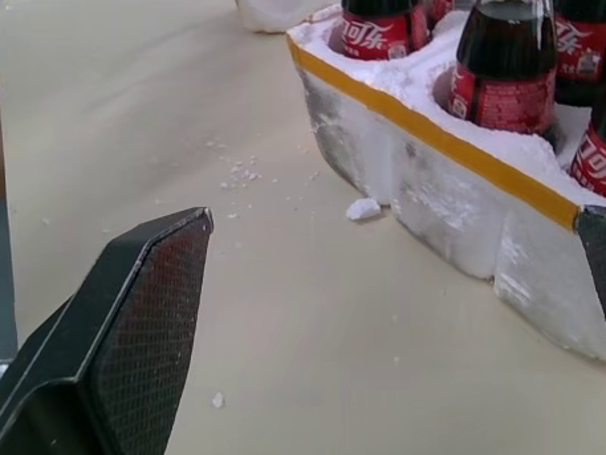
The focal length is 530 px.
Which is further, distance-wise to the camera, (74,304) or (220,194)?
(220,194)

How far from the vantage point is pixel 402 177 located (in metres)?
0.286

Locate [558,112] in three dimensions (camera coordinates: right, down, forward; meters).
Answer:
(0.137, -0.062, 0.273)

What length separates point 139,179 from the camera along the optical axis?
399 millimetres

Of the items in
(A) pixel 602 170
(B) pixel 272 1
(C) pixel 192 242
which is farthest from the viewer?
(B) pixel 272 1

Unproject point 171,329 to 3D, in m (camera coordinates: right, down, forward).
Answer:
(-0.020, 0.015, 0.081)

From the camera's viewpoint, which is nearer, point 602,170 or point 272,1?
point 602,170

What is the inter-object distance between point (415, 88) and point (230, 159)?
0.182m

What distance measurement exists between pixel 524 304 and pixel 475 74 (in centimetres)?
11.6

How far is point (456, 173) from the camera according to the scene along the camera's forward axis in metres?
0.243

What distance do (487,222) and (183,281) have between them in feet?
0.631

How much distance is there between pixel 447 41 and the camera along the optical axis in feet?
0.956

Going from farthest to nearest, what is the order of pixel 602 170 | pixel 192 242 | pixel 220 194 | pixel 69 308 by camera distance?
pixel 220 194, pixel 602 170, pixel 192 242, pixel 69 308

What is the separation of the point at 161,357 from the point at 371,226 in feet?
0.877

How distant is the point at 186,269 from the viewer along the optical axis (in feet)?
0.293

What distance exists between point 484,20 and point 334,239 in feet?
0.530

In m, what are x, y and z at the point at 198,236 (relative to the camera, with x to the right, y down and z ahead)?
(-0.019, 0.002, 0.096)

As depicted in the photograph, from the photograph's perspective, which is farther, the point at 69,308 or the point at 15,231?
the point at 15,231

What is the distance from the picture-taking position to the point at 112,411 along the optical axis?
62 mm

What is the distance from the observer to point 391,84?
0.849ft

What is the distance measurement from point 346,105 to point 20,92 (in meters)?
0.386

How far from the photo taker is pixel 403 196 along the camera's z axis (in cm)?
29.7

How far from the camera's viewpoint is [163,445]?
77mm
